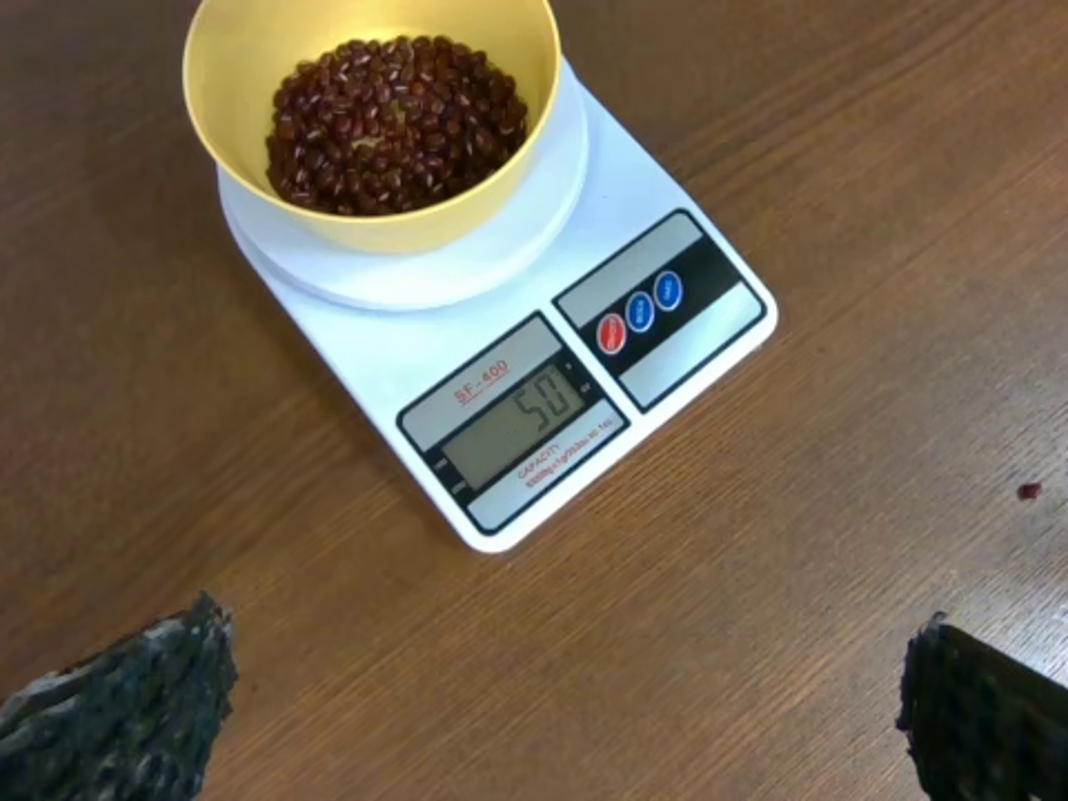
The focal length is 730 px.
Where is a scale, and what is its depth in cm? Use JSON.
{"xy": [521, 343], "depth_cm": 27.2}
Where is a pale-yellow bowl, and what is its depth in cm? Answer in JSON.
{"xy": [250, 34], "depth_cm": 24.9}
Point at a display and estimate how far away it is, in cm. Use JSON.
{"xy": [541, 403], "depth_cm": 27.0}
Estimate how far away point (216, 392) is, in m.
0.28
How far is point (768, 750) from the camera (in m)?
0.26
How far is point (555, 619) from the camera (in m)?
0.27
